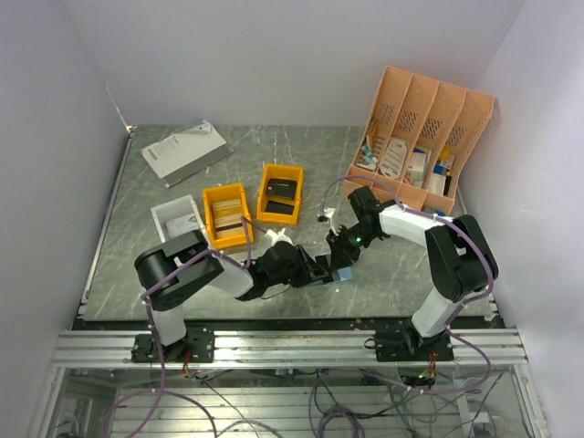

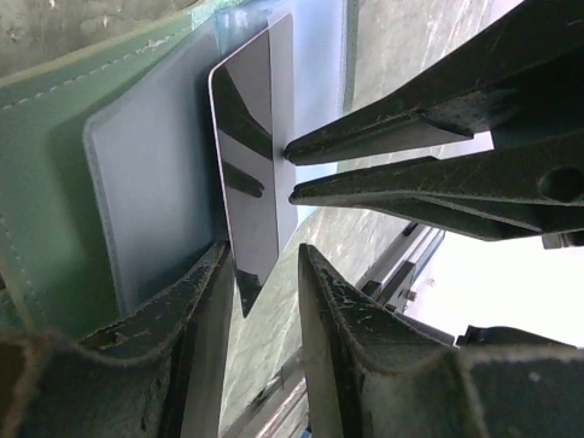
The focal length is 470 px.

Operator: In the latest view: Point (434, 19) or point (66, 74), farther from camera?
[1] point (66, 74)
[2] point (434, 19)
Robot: [2] point (434, 19)
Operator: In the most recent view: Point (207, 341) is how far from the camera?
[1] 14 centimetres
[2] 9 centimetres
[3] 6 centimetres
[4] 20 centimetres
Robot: [2] 9 centimetres
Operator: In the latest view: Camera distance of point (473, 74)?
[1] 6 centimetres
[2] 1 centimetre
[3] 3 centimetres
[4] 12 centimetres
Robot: [4] 12 centimetres
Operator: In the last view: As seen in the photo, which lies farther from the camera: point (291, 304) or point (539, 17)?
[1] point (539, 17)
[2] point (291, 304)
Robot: [2] point (291, 304)
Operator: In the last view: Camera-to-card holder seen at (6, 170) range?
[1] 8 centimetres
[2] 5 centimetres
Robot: [1] 8 centimetres
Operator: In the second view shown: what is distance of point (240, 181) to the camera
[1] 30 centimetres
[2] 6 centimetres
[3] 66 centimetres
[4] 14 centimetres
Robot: [4] 14 centimetres
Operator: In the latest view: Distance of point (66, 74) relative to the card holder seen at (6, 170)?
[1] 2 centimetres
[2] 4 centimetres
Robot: [1] 2 centimetres
